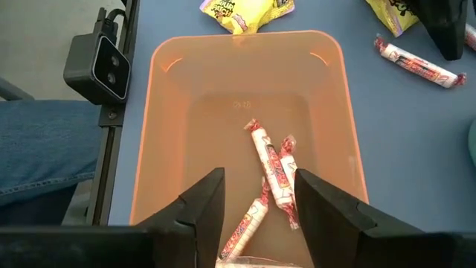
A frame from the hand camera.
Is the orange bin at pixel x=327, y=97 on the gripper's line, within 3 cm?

no

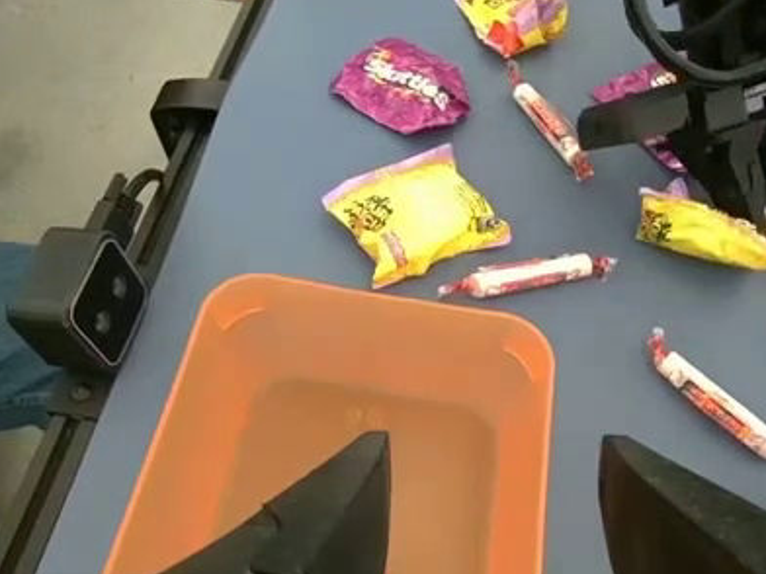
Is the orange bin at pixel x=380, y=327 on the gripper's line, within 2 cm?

no

